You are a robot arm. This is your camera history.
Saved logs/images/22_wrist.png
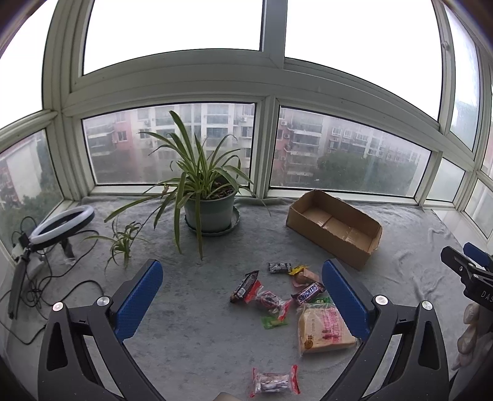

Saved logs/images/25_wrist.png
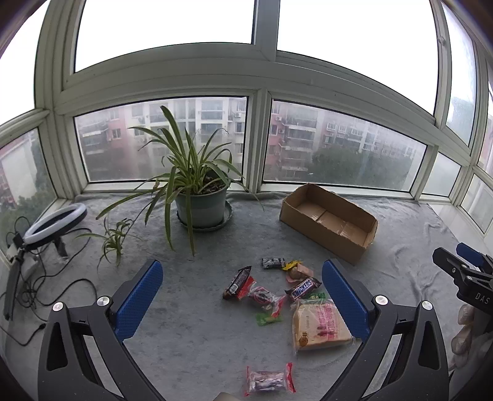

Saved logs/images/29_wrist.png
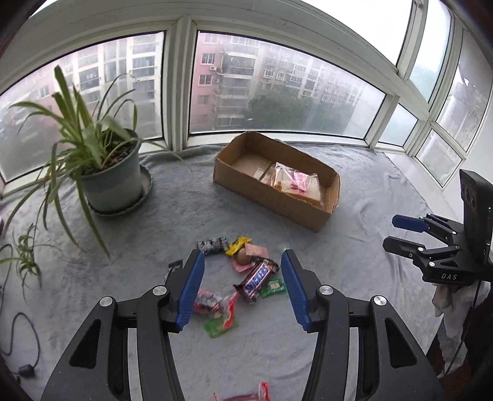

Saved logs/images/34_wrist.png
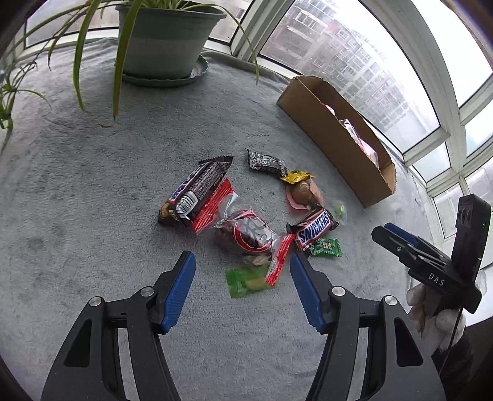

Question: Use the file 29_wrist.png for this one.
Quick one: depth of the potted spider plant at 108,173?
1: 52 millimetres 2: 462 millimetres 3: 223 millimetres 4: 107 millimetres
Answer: 3

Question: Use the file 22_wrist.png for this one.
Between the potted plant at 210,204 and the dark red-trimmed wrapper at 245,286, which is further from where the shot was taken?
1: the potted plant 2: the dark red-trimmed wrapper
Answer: 1

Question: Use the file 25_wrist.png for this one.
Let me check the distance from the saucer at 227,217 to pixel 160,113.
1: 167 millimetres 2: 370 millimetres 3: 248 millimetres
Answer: 2

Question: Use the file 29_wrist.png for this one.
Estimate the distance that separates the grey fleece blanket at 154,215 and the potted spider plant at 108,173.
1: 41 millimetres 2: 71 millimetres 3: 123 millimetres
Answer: 3

